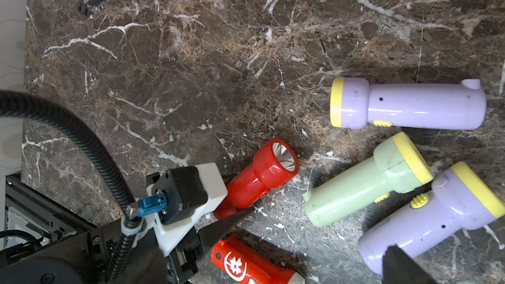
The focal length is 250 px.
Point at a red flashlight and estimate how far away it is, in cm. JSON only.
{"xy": [274, 166], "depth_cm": 25.9}
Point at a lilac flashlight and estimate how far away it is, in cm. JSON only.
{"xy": [425, 106], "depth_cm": 21.0}
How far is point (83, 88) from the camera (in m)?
0.46
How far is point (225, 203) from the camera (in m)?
0.29
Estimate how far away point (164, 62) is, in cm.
37.4
